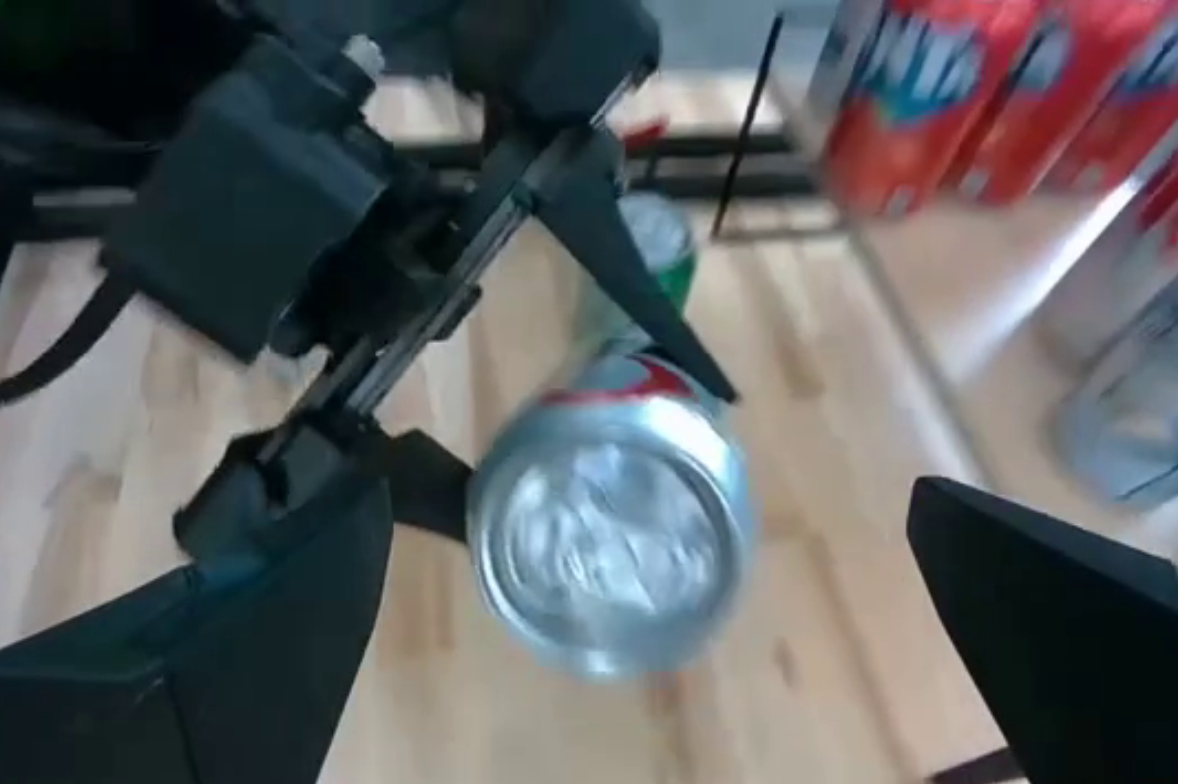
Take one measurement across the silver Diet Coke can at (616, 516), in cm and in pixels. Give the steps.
Real span ≈ 6.6 cm
Edges: (506, 426), (728, 608)
Apparent span = √((728 − 506)² + (608 − 426)²) = 287 px
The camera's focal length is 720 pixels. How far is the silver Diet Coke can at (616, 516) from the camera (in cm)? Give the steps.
Depth = focal length × real span ÷ apparent span = 720 × 6.6 ÷ 287 = 16.6 cm
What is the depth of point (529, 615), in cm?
16.4
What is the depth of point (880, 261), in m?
0.37
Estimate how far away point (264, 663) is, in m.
0.07
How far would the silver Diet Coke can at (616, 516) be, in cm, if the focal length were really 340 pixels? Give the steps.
Depth = focal length × real span ÷ apparent span = 340 × 6.6 ÷ 287 = 7.8 cm
